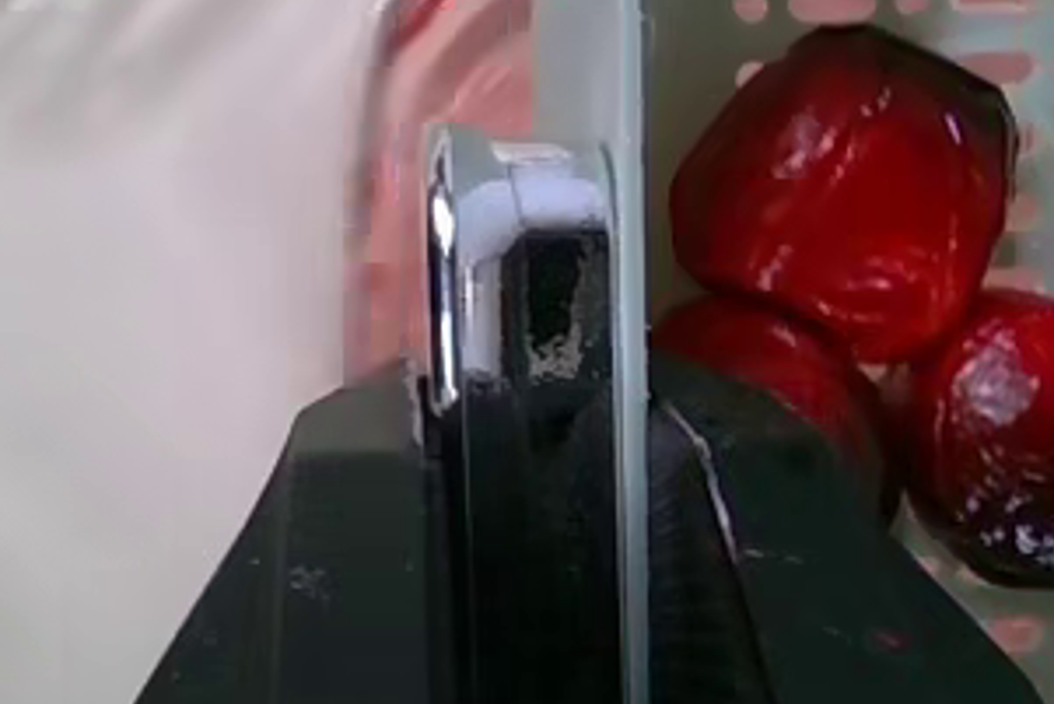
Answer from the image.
> Between the red cherry near (845, 183) and the image centre, which has the larger pixel x-coordinate, the centre or the object?
The object.
> After a quarter turn to the right, which edge would the red cherry near (845, 183) be closer to, the bottom or top?
Bottom.
